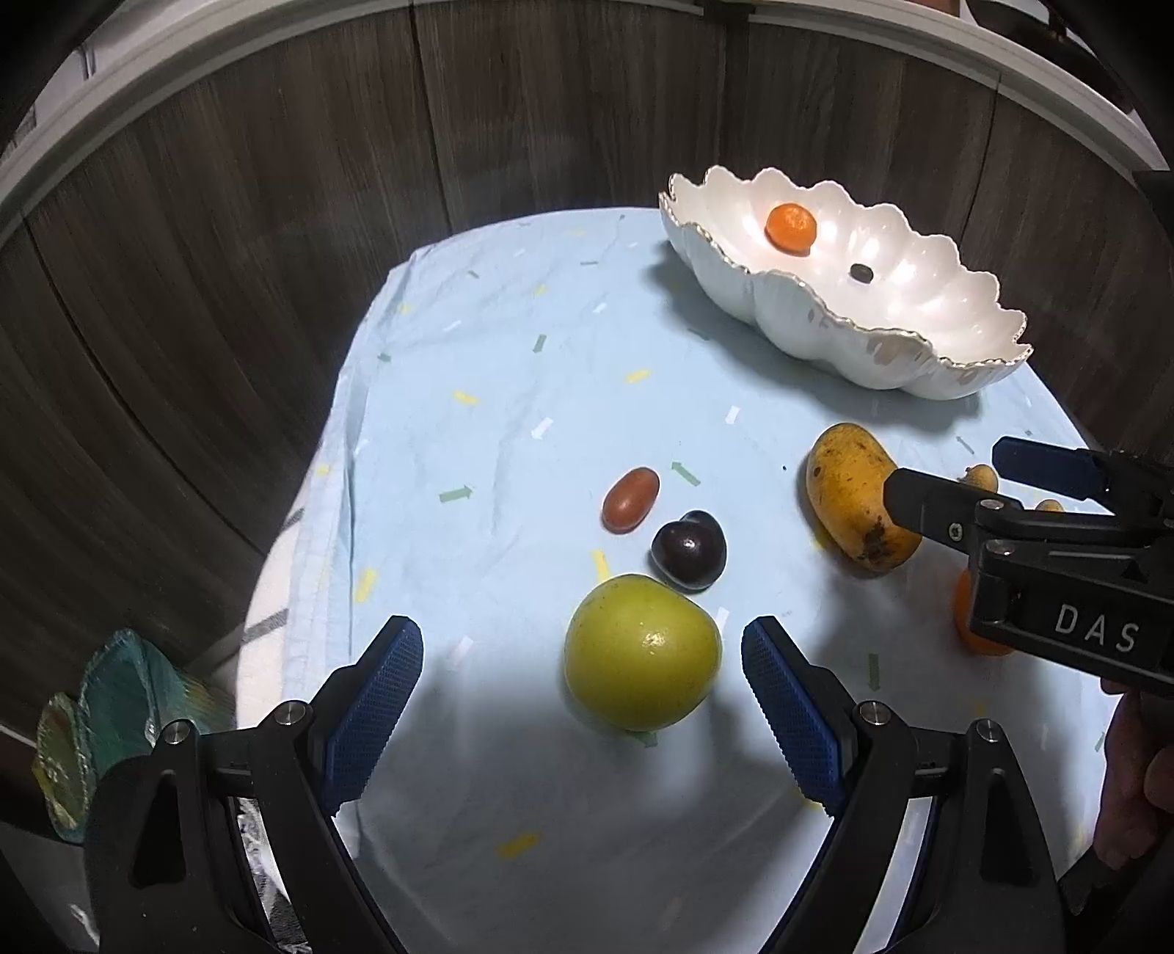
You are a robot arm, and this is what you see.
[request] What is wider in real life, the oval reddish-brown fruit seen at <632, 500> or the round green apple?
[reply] The round green apple
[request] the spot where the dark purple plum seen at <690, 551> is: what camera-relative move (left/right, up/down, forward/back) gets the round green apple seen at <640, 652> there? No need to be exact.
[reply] Right: 23 mm, then up: 21 mm, then forward: 42 mm
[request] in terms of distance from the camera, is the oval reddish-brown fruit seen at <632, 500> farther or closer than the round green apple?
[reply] Farther
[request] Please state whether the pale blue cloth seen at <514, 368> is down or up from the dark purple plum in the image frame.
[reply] Up
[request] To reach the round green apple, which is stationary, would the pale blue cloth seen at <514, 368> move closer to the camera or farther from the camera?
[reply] Closer
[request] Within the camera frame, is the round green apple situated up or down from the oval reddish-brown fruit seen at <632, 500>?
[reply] Down
